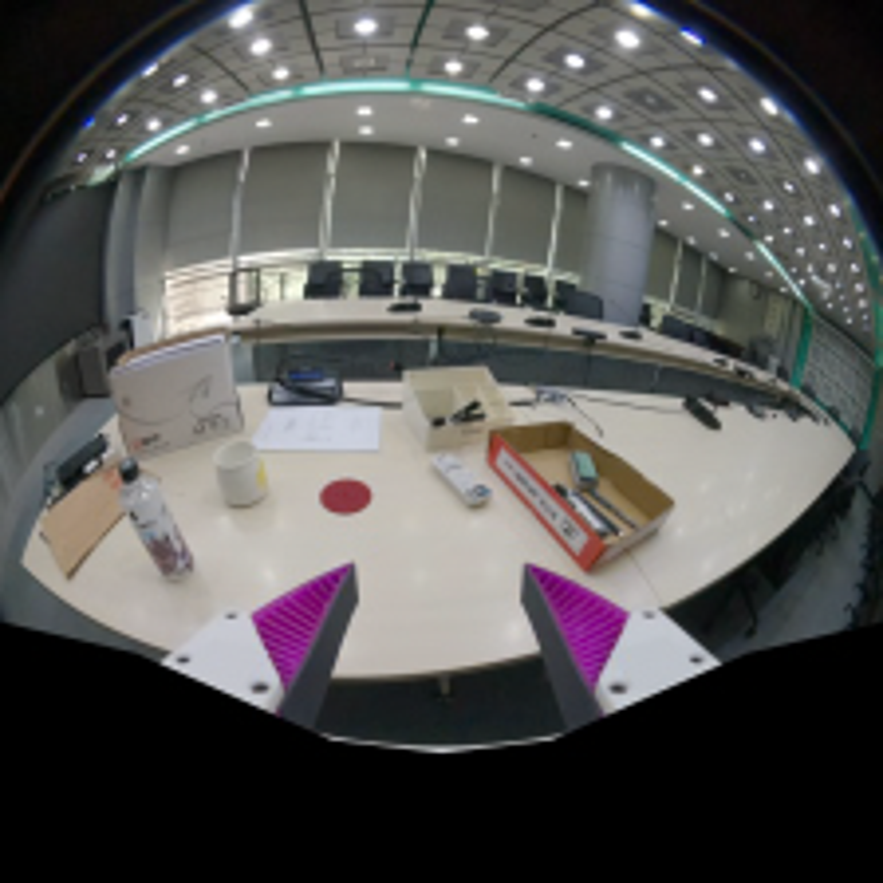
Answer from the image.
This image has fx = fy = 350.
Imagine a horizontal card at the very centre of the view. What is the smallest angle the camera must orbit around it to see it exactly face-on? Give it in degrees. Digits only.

59

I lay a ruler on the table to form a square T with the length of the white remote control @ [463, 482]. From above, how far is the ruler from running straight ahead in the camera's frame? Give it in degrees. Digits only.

58

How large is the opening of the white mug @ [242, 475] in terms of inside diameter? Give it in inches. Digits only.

2.9

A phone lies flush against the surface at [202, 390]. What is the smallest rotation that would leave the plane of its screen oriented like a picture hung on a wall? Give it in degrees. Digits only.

1

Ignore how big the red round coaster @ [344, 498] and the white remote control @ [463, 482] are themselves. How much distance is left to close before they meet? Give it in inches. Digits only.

5.1

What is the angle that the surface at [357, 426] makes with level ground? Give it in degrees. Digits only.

1

